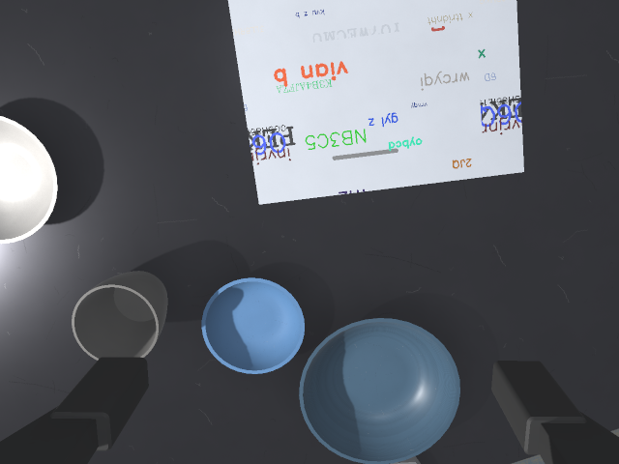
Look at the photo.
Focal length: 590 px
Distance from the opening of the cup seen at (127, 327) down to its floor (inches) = 2.3 inches
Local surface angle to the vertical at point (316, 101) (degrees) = 90°
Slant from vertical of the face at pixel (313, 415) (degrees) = 27°
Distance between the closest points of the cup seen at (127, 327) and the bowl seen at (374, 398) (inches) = 4.4 inches
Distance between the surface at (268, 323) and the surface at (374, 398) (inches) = 4.4 inches
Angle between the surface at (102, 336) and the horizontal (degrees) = 83°
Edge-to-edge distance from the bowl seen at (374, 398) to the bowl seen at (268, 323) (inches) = 0.5 inches
